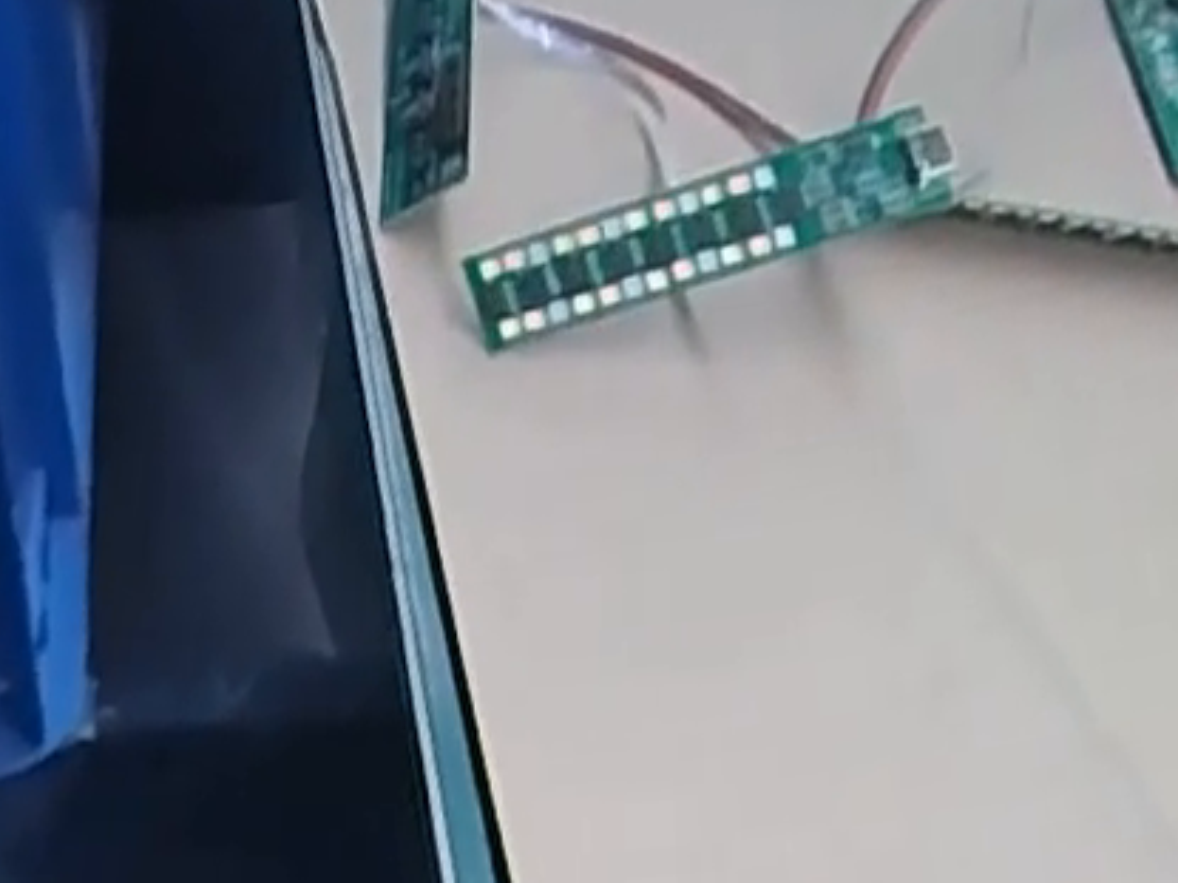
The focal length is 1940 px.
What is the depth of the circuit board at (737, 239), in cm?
33.5
